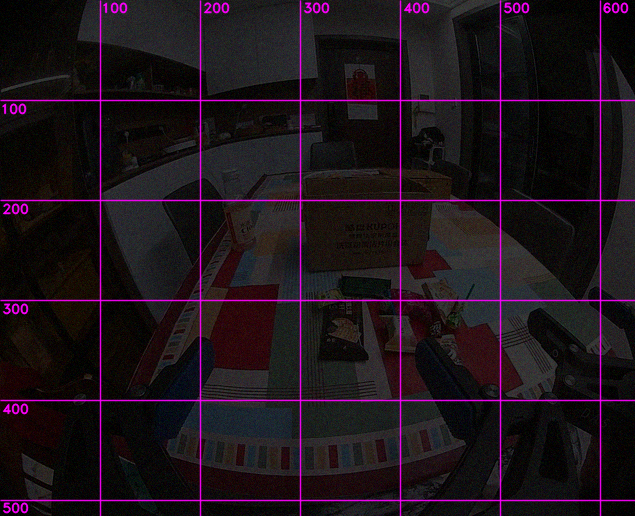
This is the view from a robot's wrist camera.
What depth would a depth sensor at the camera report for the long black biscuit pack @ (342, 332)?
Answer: 0.323 meters
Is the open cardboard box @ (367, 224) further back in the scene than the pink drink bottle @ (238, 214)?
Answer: No
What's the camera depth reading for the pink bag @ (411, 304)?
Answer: 0.334 meters
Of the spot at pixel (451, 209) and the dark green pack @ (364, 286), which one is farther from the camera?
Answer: The spot at pixel (451, 209)
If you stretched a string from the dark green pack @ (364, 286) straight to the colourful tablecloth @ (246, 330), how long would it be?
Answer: 0.210 meters
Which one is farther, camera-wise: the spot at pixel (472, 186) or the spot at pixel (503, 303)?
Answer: The spot at pixel (472, 186)
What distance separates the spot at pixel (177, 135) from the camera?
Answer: 1.765 meters
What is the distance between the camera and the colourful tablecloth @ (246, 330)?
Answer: 0.359 meters
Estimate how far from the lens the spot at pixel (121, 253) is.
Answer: 0.791 meters
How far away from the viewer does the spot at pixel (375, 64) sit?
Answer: 1.896 meters
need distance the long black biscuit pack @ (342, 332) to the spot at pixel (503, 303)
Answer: 0.313 meters
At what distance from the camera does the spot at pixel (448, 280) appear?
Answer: 0.420 meters
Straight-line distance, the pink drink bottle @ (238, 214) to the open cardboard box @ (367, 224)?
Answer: 0.292 meters
